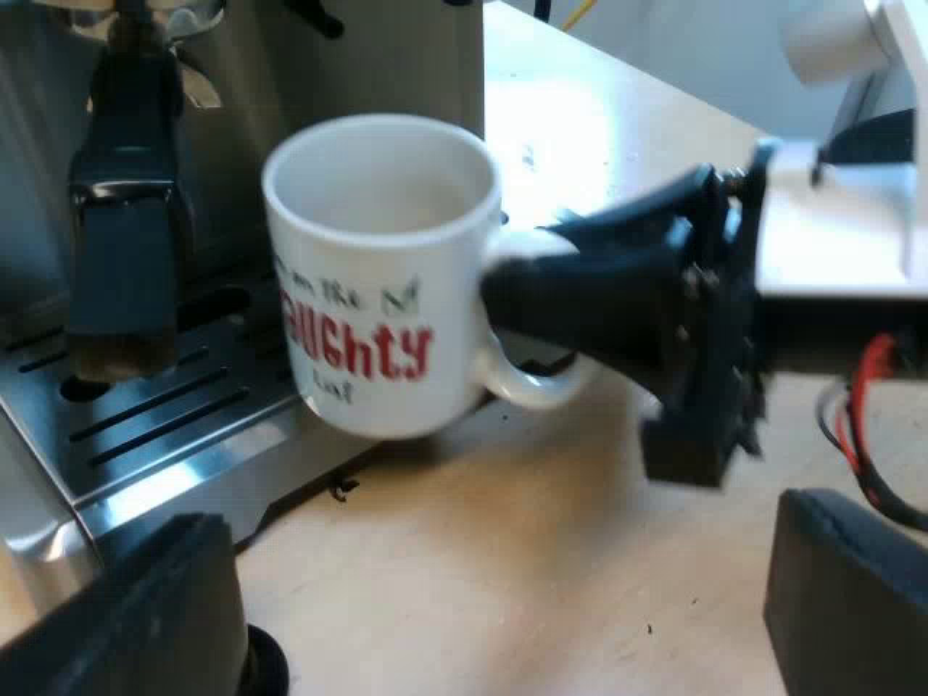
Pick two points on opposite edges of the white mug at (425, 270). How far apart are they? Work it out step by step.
True size ≈ 11.3 cm
Endpoints: (397, 115), (453, 417)
Size in the image = √((453 - 397)² + (417 - 115)²) = 307 px
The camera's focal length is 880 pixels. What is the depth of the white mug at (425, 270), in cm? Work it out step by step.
Distance = focal length · true size / size in the image = 880 · 11.3 / 307 = 32.4 cm
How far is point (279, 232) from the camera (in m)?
0.280
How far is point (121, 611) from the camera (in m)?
0.089
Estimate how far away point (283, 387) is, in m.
0.360
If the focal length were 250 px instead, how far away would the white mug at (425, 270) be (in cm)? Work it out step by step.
Distance = focal length · true size / size in the image = 250 · 11.3 / 307 = 9.2 cm
